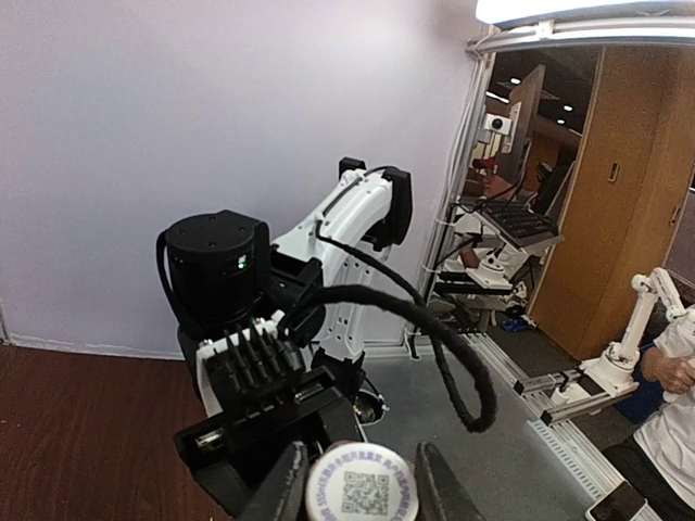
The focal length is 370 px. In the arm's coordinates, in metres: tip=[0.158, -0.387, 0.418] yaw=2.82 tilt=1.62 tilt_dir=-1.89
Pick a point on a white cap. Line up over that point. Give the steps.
White cap: at (361, 482)
Going straight down, the gripper lands: below the picture
Gap right in the picture: about -0.002 m
Gap up in the picture: about -0.013 m (as if seen from straight overhead; perspective puts the point's pixel above the landing spot)
Picture right, in the arm's axes = (cos(yaw), sin(yaw)) = (cos(2.82), sin(2.82)) = (-0.949, 0.316)
Picture up, in the arm's axes = (-sin(yaw), cos(yaw)) = (-0.316, -0.949)
Move = gap right * picture right + gap up * picture up = -0.002 * (-0.949, 0.316) + (-0.013) * (-0.316, -0.949) = (0.006, 0.012) m
Goal = tip + move = (0.158, -0.387) + (0.006, 0.012) = (0.164, -0.375) m
Length of the move = sqrt(0.006^2 + 0.012^2) = 0.013 m
Lined up already (within 0.02 m)? 0.013 < 0.02, so yes
